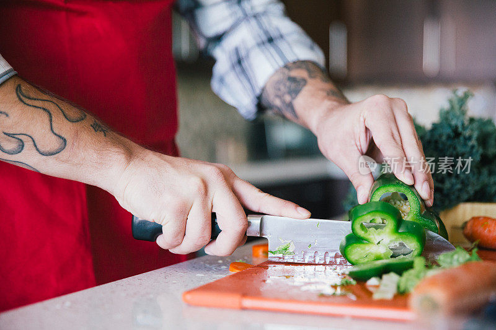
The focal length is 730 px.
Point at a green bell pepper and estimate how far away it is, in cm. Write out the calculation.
Pixel: (380, 234)
Opposite edges: (346, 235), (425, 235)
Span in pixels = 425 - 346 = 79 px
Actual span ≈ 7.5 cm
Depth = focal length * actual span / span in pixels = 730 * 7.5 / 79 = 69.3 cm
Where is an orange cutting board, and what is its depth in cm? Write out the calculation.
Pixel: (294, 293)
Opposite edges: (186, 291), (406, 302)
Span in pixels = sqrt((406 - 186)^2 + (302 - 291)^2) = 220 px
Actual span ≈ 18.5 cm
Depth = focal length * actual span / span in pixels = 730 * 18.5 / 220 = 61.4 cm
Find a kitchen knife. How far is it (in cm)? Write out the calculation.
Pixel: (297, 238)
Opposite edges: (134, 225), (454, 247)
Span in pixels = sqrt((454 - 134)^2 + (247 - 225)^2) = 321 px
Actual span ≈ 32.4 cm
Depth = focal length * actual span / span in pixels = 730 * 32.4 / 321 = 73.7 cm
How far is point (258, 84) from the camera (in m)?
0.962
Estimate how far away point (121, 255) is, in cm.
84.9
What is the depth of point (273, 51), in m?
0.946
